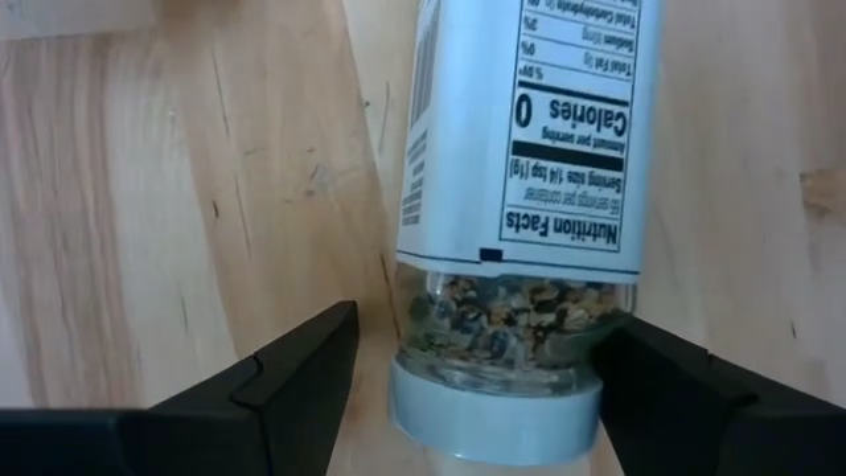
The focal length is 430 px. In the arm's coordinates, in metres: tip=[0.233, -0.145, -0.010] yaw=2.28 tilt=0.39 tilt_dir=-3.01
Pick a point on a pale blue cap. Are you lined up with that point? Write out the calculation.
Pale blue cap: at (496, 426)
Spot straight below the gripper: (466, 316)
Gap right in the image ≈ -0.007 m (measured in the arm's xy plane; from this camera angle, the point appears right of the landing spot)
Gap up in the image ≈ -0.011 m
Image right, in the arm's axes = (cos(yaw), sin(yaw)) = (cos(2.28), sin(2.28)) = (-0.651, 0.759)
Image up, in the arm's axes = (-sin(yaw), cos(yaw)) = (-0.759, -0.651)
Move = gap right × image right + gap up × image up = -0.007 × (-0.651, 0.759) + (-0.011) × (-0.759, -0.651) = (0.013, 0.002) m
New position = tip + move = (0.233, -0.145) + (0.013, 0.002) = (0.246, -0.143) m
Length of the move = √(0.013² + 0.002²) = 0.013 m
Lined up (within 0.02 m)? 0.013 < 0.02, so yes
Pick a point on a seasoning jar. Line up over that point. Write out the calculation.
Seasoning jar: at (529, 173)
Spot straight below the gripper: (466, 316)
Gap right in the image ≈ -0.001 m
Gap up in the image ≈ 0.031 m
Image right, in the arm's axes = (cos(yaw), sin(yaw)) = (cos(2.28), sin(2.28)) = (-0.651, 0.759)
Image up, in the arm's axes = (-sin(yaw), cos(yaw)) = (-0.759, -0.651)
Move = gap right × image right + gap up × image up = -0.001 × (-0.651, 0.759) + 0.031 × (-0.759, -0.651) = (-0.023, -0.021) m
New position = tip + move = (0.233, -0.145) + (-0.023, -0.021) = (0.210, -0.166) m
Length of the move = √((-0.023)² + (-0.021)²) = 0.031 m
Lined up to begin with (within 0.02 m)? 0.031 ≥ 0.02, so no
